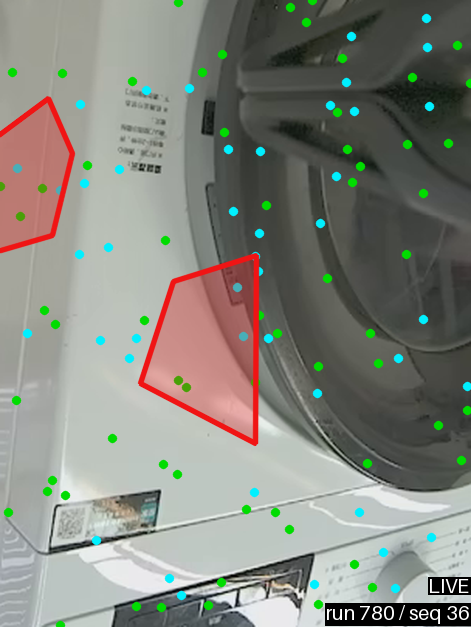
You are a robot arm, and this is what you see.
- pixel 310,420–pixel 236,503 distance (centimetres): 7.9
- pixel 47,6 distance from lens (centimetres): 44.5
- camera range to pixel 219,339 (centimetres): 48.9
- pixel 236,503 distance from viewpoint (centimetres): 52.2
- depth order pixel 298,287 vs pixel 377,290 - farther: pixel 377,290
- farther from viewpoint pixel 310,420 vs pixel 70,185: pixel 310,420
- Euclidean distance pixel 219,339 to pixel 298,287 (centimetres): 6.2
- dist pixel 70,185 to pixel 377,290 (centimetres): 24.4
